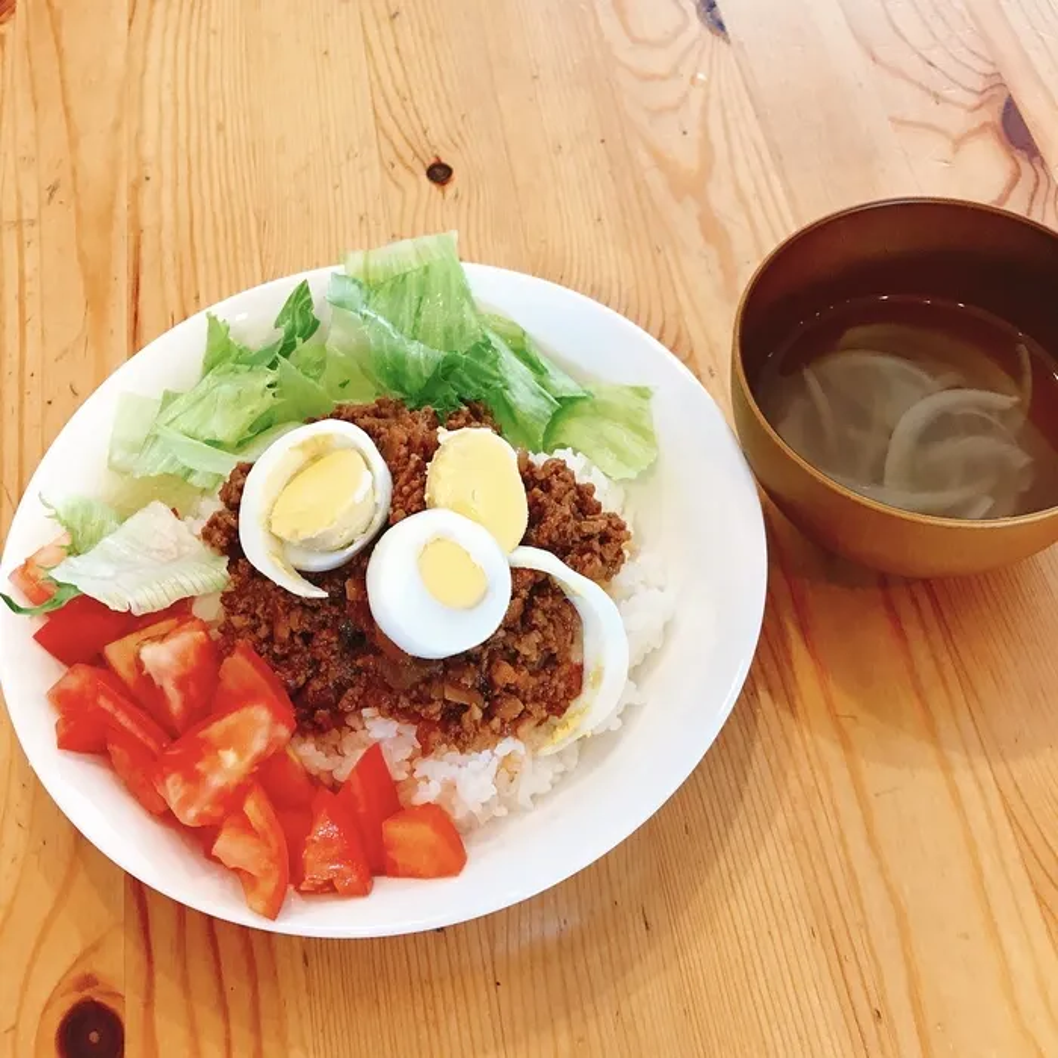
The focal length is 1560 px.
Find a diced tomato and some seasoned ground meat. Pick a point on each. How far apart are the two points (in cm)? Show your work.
Diced tomato: at (256, 853), depth ~ 43.4 cm
Seasoned ground meat: at (375, 665), depth ~ 47.3 cm
Gap in the image plane ~ 5.7 cm
Depth gap = 47.3 - 43.4 = 3.9 cm
Total distance = sqrt(gap in the image plane**2 + depth gap**2) = sqrt(5.7**2 + 3.9**2) = 6.9 cm
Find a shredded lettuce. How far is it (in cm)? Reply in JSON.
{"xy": [372, 360], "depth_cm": 51.8}
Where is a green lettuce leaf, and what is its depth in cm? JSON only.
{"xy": [145, 564], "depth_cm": 48.4}
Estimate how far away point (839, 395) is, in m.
0.495
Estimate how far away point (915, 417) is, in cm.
49.0
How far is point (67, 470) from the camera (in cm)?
49.4
